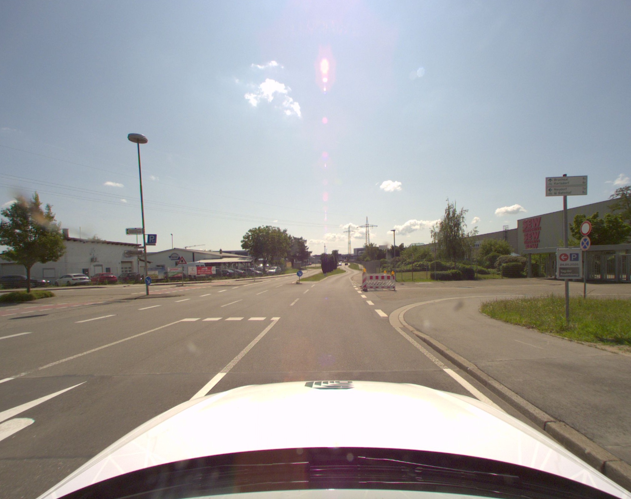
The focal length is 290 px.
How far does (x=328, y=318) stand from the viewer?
8.90m

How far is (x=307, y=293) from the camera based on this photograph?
17935 millimetres

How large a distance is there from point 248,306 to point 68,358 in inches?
276

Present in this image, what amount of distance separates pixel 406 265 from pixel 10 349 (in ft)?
125

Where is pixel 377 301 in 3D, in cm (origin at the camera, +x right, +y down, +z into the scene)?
(287, 237, 1306)

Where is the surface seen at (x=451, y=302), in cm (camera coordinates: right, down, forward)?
(600, 230, 1252)

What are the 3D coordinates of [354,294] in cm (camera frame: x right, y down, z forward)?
(235, 263, 1693)

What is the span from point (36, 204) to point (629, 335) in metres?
30.2

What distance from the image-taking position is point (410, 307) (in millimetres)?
11125

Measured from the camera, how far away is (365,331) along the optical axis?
7008 millimetres

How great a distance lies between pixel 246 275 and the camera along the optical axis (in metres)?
46.1

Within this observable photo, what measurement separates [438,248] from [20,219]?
3647 cm

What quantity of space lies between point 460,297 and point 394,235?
1585 cm

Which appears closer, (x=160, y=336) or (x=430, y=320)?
(x=160, y=336)

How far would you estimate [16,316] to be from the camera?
41.3ft

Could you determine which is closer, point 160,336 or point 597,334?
point 597,334

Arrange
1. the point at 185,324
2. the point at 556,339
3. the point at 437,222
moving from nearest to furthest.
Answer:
1. the point at 556,339
2. the point at 185,324
3. the point at 437,222

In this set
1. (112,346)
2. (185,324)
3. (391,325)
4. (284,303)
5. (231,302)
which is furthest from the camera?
(231,302)

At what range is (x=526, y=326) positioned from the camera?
6470mm

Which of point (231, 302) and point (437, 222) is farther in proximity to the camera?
point (437, 222)

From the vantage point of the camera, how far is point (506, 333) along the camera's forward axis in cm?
588

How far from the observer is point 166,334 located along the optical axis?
7.12 meters

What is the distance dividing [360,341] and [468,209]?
98.6 ft
